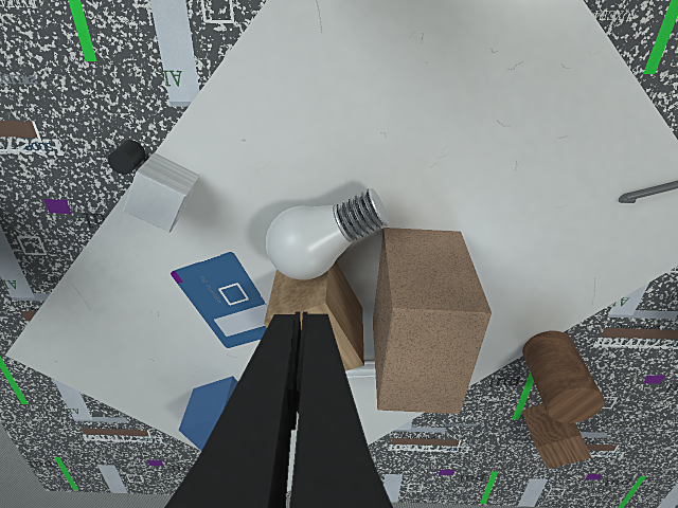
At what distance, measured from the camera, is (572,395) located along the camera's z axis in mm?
316

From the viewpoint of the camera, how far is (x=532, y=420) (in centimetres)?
40.6

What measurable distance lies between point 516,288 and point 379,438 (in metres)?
0.214

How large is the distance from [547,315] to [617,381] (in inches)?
4.32

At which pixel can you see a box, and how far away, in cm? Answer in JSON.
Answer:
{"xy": [426, 321], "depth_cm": 24.4}

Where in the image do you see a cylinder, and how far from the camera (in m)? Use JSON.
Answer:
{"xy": [561, 378], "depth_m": 0.323}

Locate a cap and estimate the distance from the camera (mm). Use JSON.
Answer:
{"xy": [126, 157], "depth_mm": 266}

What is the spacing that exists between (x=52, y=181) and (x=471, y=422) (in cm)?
40.2

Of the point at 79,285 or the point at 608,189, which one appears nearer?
the point at 608,189

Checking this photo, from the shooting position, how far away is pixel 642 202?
295mm

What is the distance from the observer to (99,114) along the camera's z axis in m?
0.271

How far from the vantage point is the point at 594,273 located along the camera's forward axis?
32.8 cm

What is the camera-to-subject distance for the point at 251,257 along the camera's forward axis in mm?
327

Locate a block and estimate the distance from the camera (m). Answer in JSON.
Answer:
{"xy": [323, 300], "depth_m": 0.276}

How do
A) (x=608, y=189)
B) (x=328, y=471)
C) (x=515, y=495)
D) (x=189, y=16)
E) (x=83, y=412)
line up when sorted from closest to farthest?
(x=328, y=471), (x=189, y=16), (x=608, y=189), (x=83, y=412), (x=515, y=495)

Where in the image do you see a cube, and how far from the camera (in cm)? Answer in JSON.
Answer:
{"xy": [160, 192], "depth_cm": 26.5}

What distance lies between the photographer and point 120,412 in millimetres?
435

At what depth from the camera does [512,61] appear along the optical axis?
248 millimetres

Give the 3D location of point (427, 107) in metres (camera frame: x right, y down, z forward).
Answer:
(0.052, -0.086, 0.263)

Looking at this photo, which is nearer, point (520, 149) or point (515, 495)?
point (520, 149)

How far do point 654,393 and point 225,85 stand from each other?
434 millimetres

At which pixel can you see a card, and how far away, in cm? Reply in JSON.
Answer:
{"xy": [225, 298], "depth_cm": 34.9}

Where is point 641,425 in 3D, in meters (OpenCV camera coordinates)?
(0.287, 0.163, 0.427)
